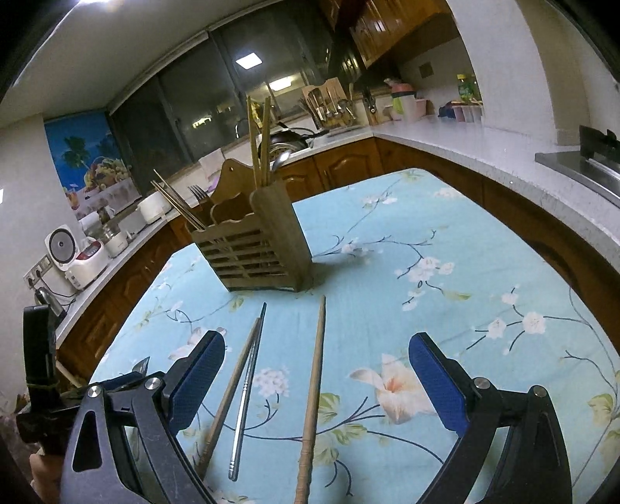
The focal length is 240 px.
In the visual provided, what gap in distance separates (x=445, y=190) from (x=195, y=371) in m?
0.467

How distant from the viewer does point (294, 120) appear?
149.4 centimetres

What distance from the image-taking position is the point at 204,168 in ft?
5.554

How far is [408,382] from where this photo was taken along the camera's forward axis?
0.525ft

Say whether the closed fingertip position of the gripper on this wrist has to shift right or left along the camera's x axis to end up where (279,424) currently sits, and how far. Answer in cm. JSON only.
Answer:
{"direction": "left", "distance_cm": 3.1}

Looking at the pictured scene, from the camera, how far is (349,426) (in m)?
0.148

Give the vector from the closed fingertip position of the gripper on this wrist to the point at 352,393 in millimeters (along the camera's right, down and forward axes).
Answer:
(29, 65, 42)

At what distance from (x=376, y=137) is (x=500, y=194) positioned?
93.3 centimetres

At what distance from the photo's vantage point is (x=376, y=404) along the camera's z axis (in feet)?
0.512

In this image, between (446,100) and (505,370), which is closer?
(505,370)

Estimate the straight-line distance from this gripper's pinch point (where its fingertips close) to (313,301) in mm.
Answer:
152

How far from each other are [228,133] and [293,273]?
1924 millimetres

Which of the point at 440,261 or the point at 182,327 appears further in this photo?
the point at 182,327

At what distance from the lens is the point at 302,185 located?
1.294 metres

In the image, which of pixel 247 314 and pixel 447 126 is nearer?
pixel 247 314

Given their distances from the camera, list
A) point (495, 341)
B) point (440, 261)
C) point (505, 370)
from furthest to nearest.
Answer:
1. point (440, 261)
2. point (495, 341)
3. point (505, 370)

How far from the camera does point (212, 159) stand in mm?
1658

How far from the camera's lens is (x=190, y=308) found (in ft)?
1.225

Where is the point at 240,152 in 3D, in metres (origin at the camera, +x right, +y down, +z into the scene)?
(-0.584, -0.892, 1.655)

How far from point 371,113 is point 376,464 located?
1.728m

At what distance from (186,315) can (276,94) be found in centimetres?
186.7

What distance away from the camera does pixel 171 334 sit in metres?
0.329

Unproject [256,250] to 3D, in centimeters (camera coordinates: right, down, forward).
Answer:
(-7.2, -2.0, 28.8)

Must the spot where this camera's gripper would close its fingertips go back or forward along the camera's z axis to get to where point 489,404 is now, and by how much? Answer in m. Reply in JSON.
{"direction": "back", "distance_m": 0.077}

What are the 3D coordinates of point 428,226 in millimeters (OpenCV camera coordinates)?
(164, -57, 316)

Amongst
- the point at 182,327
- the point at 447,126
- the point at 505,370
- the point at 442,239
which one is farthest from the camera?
the point at 447,126

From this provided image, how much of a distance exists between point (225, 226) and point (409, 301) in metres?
0.229
